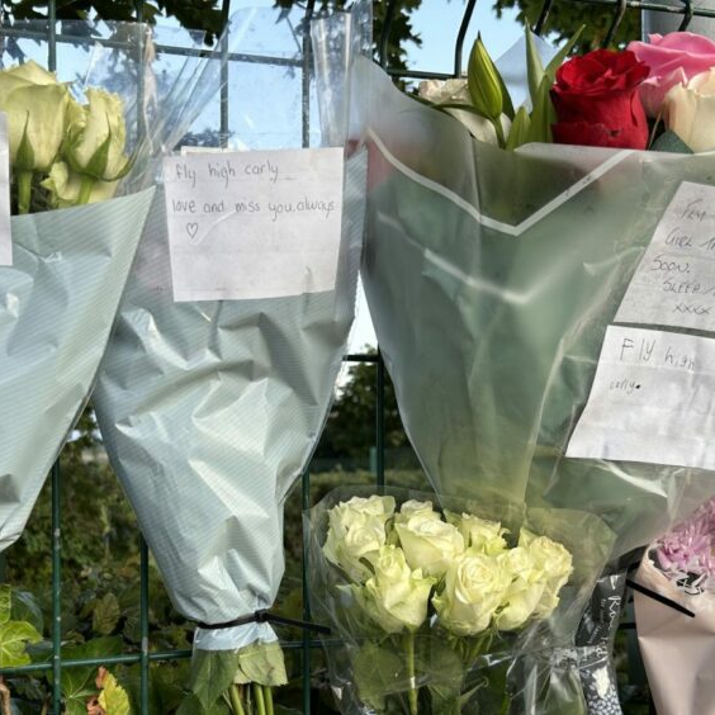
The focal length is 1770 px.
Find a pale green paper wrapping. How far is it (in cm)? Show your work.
Location: (223, 424)
Endpoints: (197, 644), (353, 157)
Span in pixels = √((353 − 197)² + (644 − 157)²) = 511 px
True span ≈ 34.5 cm
Distance from the camera = focal length × true span ÷ span in pixels = 1770 × 34.5 ÷ 511 = 119.5 cm
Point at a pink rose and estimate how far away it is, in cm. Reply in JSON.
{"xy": [682, 64], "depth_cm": 119.9}
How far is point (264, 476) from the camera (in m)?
1.207
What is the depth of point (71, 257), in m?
1.126
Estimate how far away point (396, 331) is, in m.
1.260
